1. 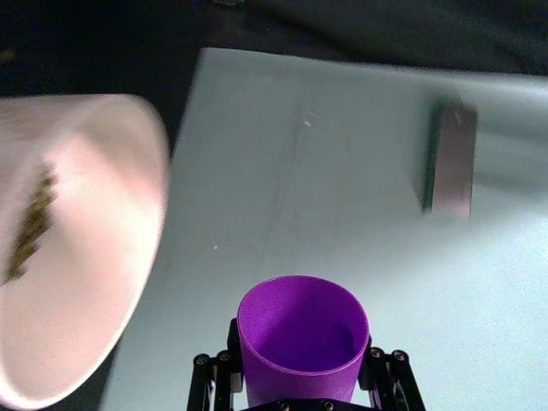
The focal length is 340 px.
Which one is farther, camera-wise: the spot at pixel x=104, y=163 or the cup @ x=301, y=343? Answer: The spot at pixel x=104, y=163
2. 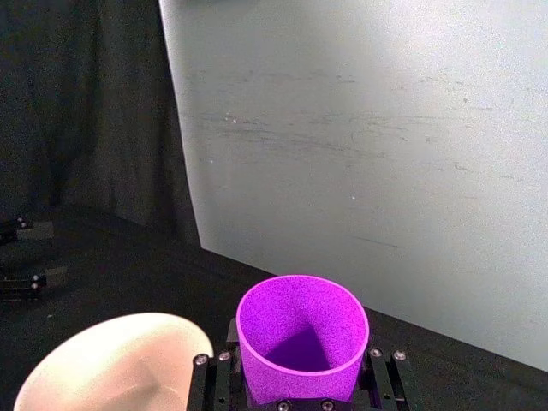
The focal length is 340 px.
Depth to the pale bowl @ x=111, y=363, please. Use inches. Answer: 11.7 inches
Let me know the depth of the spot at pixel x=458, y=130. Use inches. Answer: 23.0 inches
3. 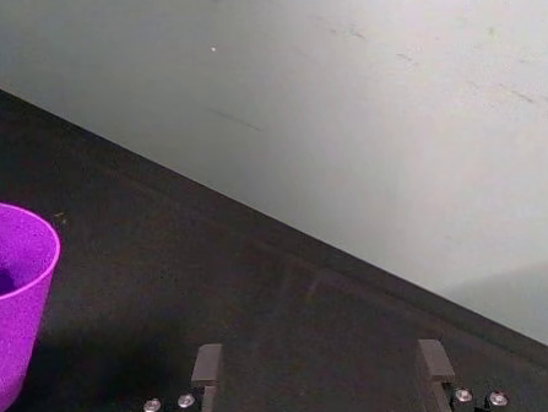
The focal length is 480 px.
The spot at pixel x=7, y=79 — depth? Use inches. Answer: 34.3 inches
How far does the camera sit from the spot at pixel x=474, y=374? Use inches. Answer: 13.9 inches
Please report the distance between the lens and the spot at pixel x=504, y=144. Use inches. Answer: 24.7 inches
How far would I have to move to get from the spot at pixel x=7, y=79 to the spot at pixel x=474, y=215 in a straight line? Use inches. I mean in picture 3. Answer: 32.6 inches
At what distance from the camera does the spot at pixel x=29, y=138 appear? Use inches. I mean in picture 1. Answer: 4.0 inches
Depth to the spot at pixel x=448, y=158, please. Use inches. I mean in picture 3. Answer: 26.0 inches
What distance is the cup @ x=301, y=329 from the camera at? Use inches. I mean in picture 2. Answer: 6.4 inches
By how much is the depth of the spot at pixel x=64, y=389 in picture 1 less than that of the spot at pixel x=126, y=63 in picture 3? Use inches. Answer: 24.8 inches
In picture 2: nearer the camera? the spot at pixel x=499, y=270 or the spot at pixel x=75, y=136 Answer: The spot at pixel x=499, y=270
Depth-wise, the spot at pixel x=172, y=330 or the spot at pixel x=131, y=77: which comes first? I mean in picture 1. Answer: The spot at pixel x=131, y=77
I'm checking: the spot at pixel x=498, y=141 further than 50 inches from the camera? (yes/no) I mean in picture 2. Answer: No
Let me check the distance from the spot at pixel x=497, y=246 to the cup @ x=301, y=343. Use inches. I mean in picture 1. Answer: 30.2 inches
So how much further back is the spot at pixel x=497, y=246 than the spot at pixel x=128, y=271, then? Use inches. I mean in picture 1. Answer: 21.4 inches
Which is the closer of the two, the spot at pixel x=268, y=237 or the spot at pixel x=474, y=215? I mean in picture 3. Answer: The spot at pixel x=268, y=237
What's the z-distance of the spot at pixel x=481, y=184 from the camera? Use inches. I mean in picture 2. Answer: 23.1 inches
